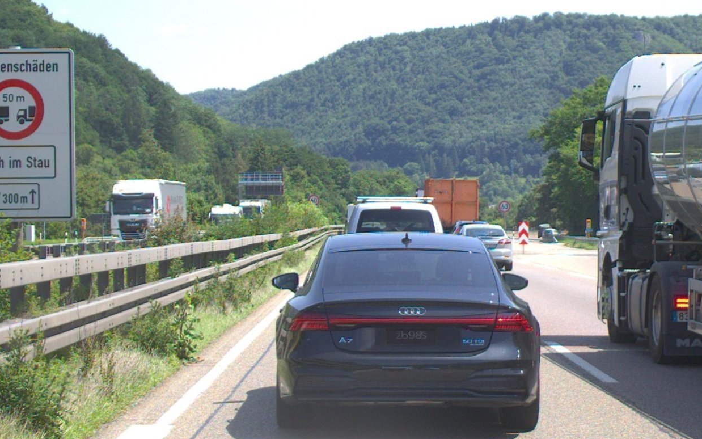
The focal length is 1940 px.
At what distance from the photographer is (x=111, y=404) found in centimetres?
1475

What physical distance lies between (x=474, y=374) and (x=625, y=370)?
7.62 metres

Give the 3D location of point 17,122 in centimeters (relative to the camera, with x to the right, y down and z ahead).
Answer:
(-392, -114, 2304)

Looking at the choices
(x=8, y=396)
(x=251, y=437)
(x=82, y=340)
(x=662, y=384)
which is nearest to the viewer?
(x=8, y=396)

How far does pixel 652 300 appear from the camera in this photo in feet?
65.5

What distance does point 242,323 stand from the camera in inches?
1057

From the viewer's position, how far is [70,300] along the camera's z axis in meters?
17.4

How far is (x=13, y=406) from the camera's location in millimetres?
12140

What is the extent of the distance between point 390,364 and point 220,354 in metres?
9.37

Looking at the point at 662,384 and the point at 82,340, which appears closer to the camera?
the point at 82,340

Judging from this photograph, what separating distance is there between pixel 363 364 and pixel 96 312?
4984 mm

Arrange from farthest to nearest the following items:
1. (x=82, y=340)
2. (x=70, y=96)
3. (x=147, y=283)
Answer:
(x=147, y=283), (x=70, y=96), (x=82, y=340)

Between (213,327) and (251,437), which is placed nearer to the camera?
(251,437)

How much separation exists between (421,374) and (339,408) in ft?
2.05

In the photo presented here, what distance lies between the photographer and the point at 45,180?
75.5 ft

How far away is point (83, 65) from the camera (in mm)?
23017

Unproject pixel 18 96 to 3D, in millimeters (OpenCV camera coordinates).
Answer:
(-3913, -1444, 23016)

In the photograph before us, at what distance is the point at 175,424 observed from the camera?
14.5m

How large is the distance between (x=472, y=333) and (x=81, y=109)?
37.0 ft

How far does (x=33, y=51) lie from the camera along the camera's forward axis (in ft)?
75.7

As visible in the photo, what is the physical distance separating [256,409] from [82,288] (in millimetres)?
4215

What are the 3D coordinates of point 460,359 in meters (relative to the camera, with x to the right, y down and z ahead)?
(0.71, 0.91, 12.69)

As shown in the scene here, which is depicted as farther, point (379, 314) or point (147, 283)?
point (147, 283)
